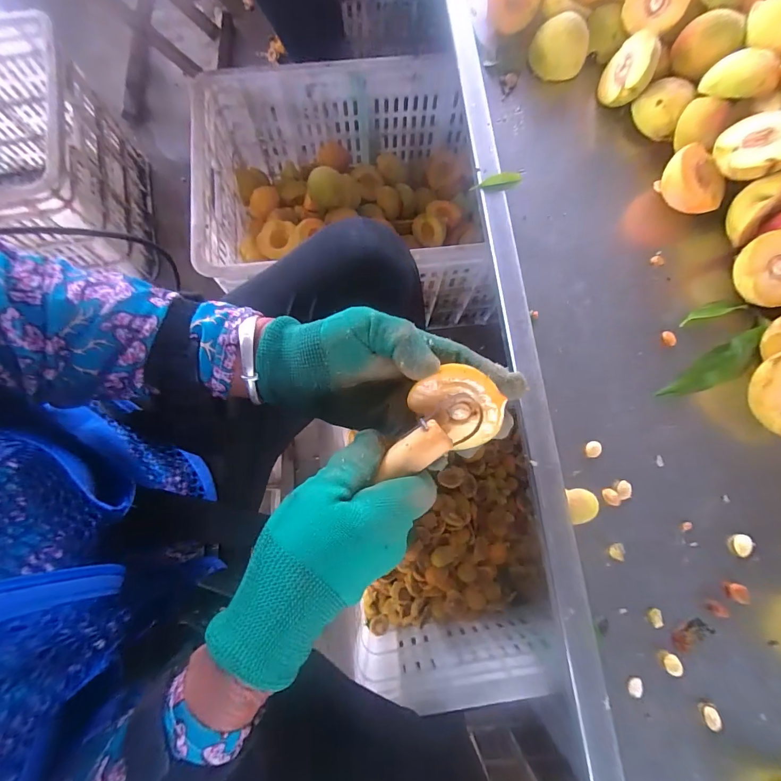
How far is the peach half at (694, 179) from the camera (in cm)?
40.1
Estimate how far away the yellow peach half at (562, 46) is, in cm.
43.2
